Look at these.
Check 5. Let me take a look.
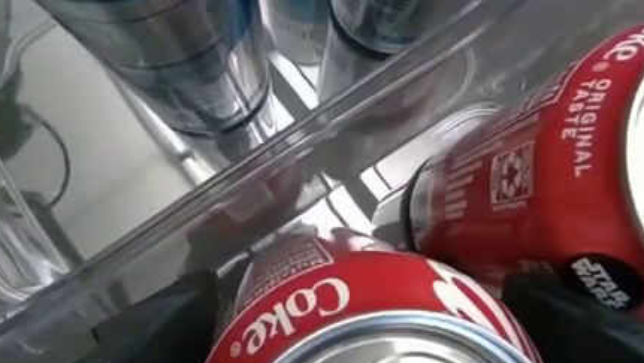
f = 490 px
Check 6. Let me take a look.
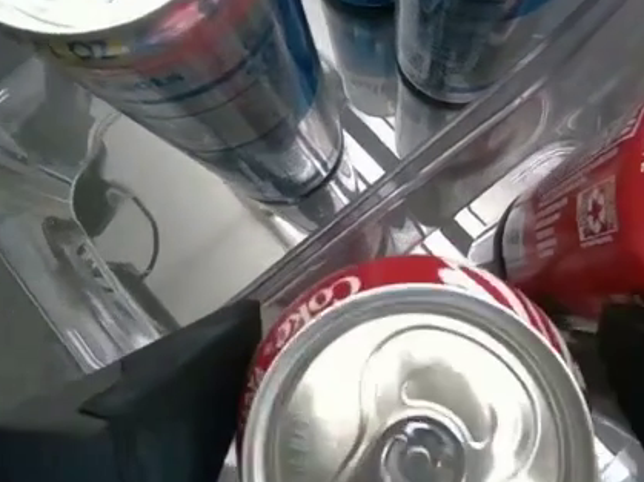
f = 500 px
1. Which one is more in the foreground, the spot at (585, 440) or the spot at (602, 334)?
The spot at (585, 440)
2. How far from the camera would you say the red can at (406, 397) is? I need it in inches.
Roughly 2.9 inches
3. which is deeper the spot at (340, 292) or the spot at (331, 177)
The spot at (331, 177)
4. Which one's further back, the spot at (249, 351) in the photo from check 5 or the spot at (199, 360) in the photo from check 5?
The spot at (199, 360) in the photo from check 5
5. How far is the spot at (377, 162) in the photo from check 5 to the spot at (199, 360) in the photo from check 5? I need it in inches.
Roughly 5.2 inches
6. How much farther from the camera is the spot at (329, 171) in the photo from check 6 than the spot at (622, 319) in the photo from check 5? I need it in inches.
4.7 inches
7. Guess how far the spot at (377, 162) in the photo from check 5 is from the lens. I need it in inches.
Roughly 8.1 inches
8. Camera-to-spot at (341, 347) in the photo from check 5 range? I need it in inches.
Roughly 2.6 inches
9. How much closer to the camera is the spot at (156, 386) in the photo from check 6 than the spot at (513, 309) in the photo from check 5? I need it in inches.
1.2 inches
